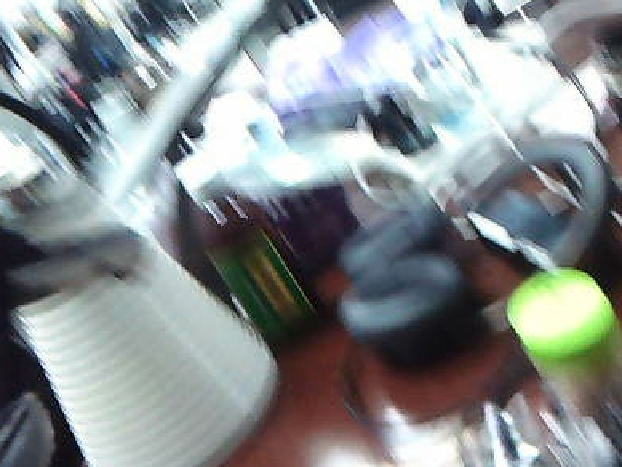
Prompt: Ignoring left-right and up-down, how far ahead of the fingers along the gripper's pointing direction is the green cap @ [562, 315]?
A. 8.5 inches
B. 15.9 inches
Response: A.

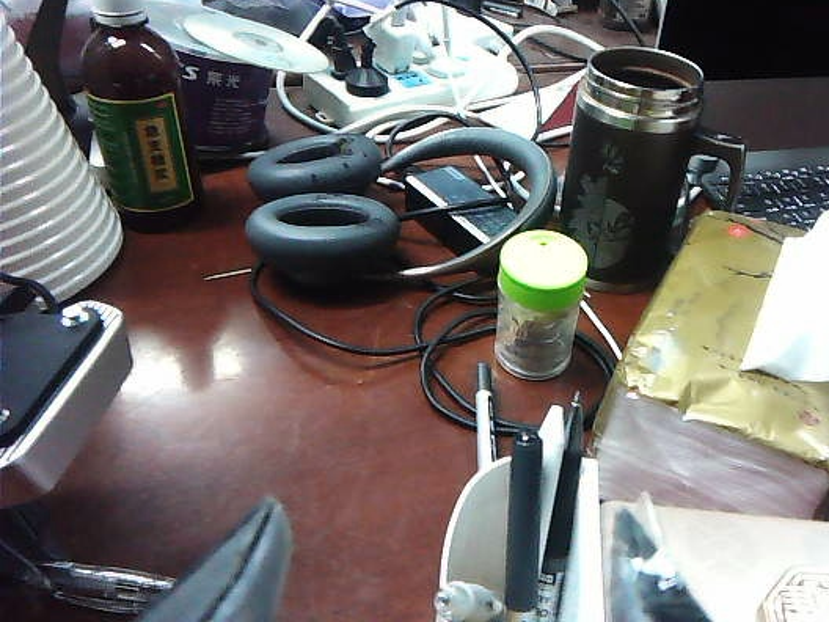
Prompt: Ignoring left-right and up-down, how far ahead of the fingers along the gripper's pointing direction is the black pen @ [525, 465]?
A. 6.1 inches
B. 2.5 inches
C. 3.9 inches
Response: C.

